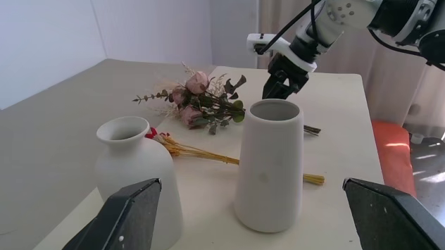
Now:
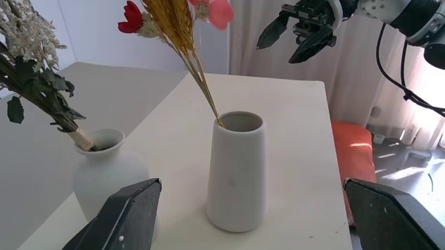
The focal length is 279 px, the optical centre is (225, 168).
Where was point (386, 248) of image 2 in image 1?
on the gripper
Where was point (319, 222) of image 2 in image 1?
hidden
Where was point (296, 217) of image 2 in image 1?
[333, 219]
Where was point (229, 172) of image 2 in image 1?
[261, 166]
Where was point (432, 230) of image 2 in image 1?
on the gripper
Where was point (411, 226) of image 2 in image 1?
on the gripper
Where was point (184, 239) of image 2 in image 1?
[210, 238]
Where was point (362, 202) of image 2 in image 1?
on the gripper
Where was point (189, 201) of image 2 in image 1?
[215, 197]
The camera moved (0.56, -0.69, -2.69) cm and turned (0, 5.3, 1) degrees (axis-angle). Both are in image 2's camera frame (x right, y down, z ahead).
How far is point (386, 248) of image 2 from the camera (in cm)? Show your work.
In image 1: it moves with the camera, so can't triangulate
Depth by eye: about 7.7 cm
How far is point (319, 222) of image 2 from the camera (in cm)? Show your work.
In image 1: hidden, so can't triangulate
Depth by eye: about 36.9 cm
